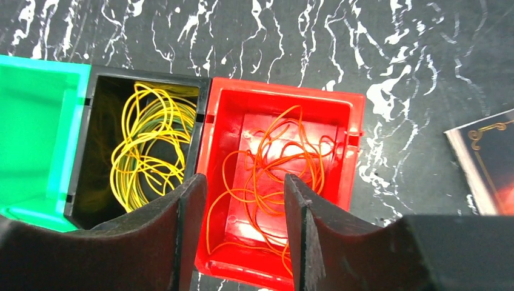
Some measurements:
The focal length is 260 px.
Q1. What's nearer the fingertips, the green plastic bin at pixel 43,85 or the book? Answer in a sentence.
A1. Of the green plastic bin at pixel 43,85 and the book, the one with less distance to the fingertips is the book.

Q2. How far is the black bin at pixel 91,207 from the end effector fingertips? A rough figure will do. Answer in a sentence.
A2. From the end effector fingertips to the black bin at pixel 91,207 it is 19 cm.

